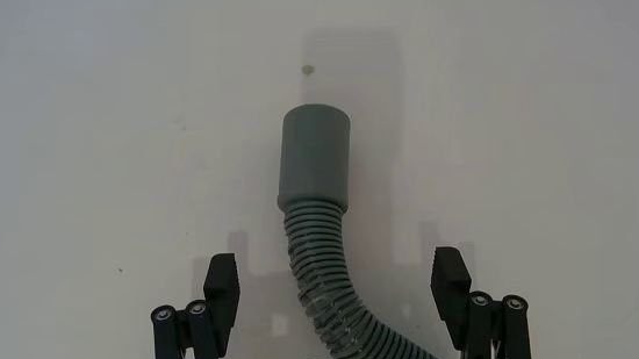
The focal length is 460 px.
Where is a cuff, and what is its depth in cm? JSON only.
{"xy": [313, 158], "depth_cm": 17.4}
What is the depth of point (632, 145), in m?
0.211
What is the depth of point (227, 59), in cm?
22.0
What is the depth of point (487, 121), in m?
0.213
